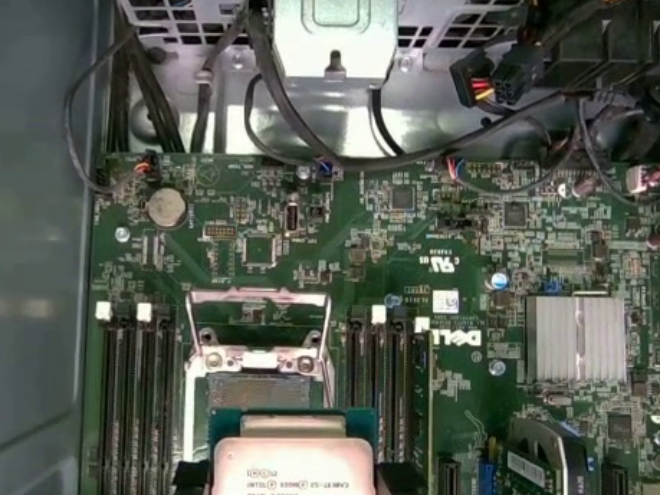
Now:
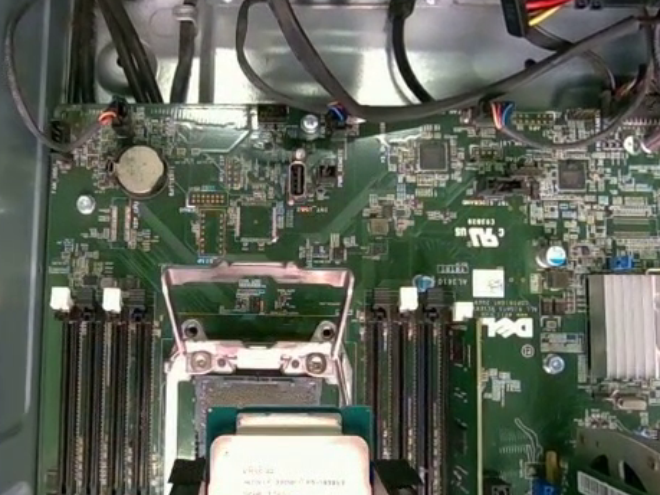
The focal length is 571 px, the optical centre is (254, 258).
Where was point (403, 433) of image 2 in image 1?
[375, 421]
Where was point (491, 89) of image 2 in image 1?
[449, 146]
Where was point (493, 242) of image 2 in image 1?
[450, 268]
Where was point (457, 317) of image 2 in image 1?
[417, 329]
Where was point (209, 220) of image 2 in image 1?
[221, 248]
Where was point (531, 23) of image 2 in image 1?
[477, 98]
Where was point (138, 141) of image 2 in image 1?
[165, 184]
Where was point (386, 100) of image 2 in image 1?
[366, 150]
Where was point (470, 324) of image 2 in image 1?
[427, 335]
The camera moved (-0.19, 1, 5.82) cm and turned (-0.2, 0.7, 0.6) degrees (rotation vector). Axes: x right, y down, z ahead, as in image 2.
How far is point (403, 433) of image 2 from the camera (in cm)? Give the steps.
Match in image 1: (375, 421)
Lens distortion: small
Corrected for the turn = (375, 421) rotated by (0.2, -0.7, -0.6) degrees = (369, 417)
Shift in x = 369 - 403 = -34 px
Pixels from centre = 369 - 254 = 115 px
Depth = (focal length * move right - pixels from centre * move ahead) / shift = (571 * (-0.19) - 115 * 5.82) / (-34) = (-108.49 - 669.3) / (-34) = -777.79 / (-34) = 22.9 cm
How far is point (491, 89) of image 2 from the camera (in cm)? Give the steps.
Match in image 1: (449, 146)
Lens distortion: small
Corrected for the turn = (449, 146) rotated by (0.2, -0.7, -0.6) degrees = (440, 142)
Shift in y = 142 - 89 = 53 px
Pixels from centre = 142 - 258 = -116 px
Depth = (focal length * move down - pixels from centre * move ahead) / shift = (571 * 1 - (-116) * 5.82) / 53 = (571 - (-675.12)) / 53 = 1246.12 / 53 = 23.5 cm
